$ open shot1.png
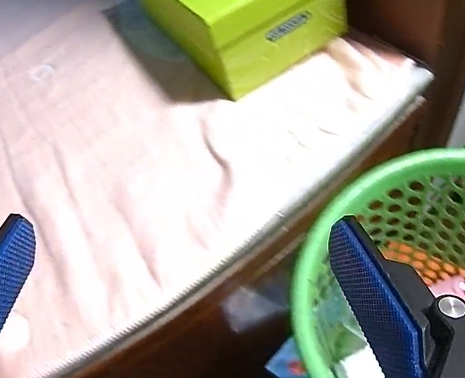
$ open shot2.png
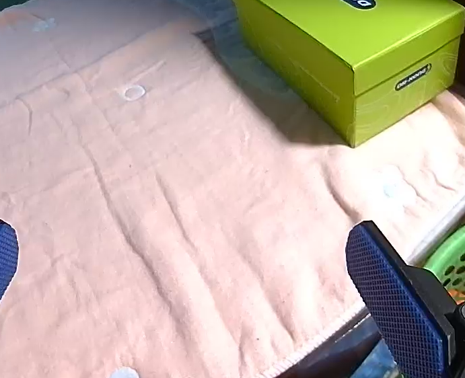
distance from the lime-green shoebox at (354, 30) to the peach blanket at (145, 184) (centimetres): 21.0
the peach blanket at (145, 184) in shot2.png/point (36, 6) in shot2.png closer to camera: peach blanket at (145, 184) in shot2.png
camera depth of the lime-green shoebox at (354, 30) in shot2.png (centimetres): 29.9
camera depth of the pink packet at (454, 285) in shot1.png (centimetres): 42.8
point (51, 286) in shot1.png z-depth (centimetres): 26.5
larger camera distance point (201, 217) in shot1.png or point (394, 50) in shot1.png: point (394, 50) in shot1.png
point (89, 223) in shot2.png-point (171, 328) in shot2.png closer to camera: point (171, 328) in shot2.png
